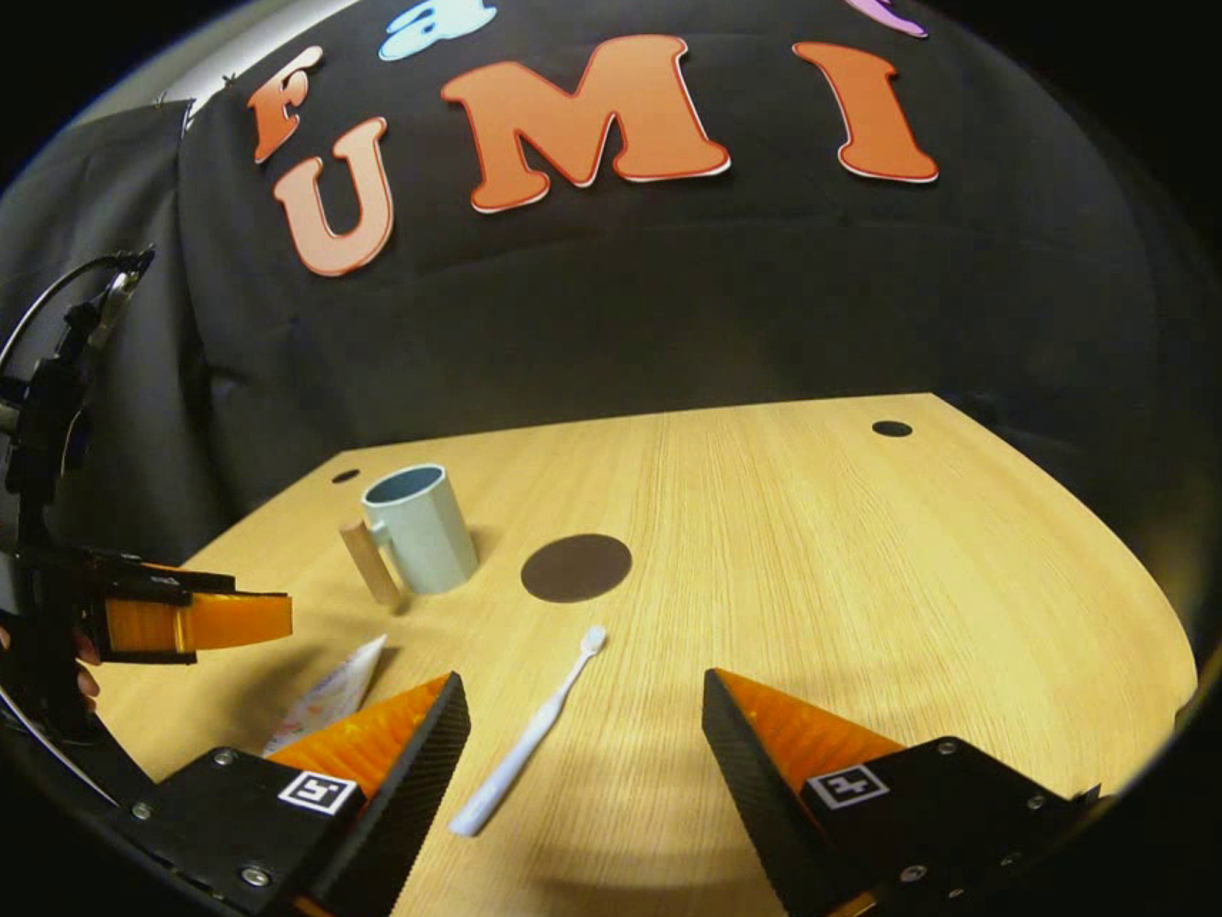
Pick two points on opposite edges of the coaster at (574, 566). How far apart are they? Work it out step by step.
Real size ≈ 8.7 cm
Opposite edges: (521, 582), (631, 555)
Size in pixels = √((631 - 521)² + (582 - 555)²) = 113 px
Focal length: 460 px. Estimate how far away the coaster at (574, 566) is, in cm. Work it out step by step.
Distance from the camera = focal length × real size / size in pixels = 460 × 8.7 / 113 = 35.4 cm
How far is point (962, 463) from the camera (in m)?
0.34
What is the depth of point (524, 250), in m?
0.55
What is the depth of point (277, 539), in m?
0.52
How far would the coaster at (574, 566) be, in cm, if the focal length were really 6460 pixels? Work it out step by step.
Distance from the camera = focal length × real size / size in pixels = 6460 × 8.7 / 113 = 497.4 cm
